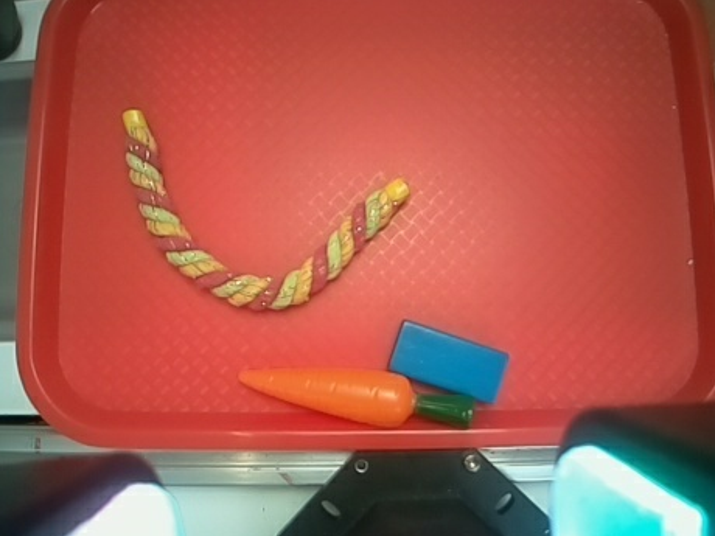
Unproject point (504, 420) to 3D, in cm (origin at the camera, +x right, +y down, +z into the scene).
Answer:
(7.9, 8.2, 27.0)

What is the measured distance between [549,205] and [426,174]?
74 mm

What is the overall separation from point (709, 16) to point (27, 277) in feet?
1.403

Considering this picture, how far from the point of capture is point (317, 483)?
276 millimetres

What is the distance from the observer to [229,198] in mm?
297

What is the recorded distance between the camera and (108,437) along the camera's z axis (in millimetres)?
268

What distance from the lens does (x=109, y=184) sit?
0.980 feet

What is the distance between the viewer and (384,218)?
28.7cm

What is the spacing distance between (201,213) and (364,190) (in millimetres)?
94

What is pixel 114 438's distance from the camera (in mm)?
268

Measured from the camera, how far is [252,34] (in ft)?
1.023

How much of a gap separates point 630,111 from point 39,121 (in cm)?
34.7

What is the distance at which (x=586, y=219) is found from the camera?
0.294 meters

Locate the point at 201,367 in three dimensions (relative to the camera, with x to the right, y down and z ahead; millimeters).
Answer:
(-87, 55, 283)

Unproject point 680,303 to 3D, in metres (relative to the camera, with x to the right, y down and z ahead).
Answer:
(0.188, 0.020, 0.286)

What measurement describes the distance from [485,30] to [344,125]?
105 millimetres

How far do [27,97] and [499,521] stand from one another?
0.366 m

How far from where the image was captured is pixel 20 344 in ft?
0.903
